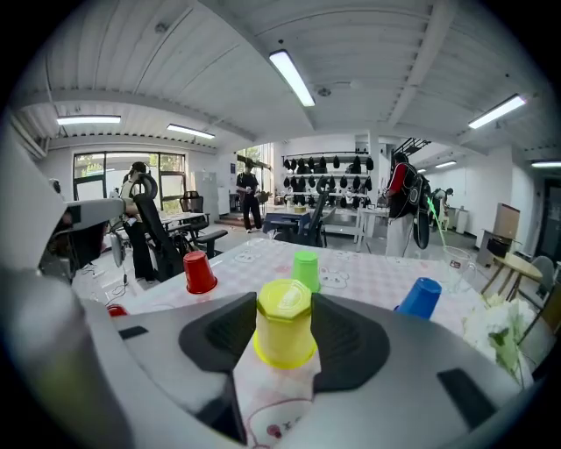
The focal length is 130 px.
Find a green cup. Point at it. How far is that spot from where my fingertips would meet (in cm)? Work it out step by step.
Where the fingertips would meet: pixel (274, 290), depth ≈ 10.7 cm
Green cup: pixel (304, 267), depth ≈ 24.0 cm
Forward = object depth − fingertip depth = 24.0 − 10.7 = 13.3 cm
Right of the fingertips ≈ 4.7 cm
Down from the fingertips ≈ 1.9 cm
Distance = √(forward² + right² + down²) = √(13.3² + 4.7² + 1.9²) = 14.2 cm
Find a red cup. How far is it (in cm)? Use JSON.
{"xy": [202, 281], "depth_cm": 24.3}
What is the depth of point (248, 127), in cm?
307.5
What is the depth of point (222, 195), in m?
4.755
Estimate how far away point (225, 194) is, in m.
4.898
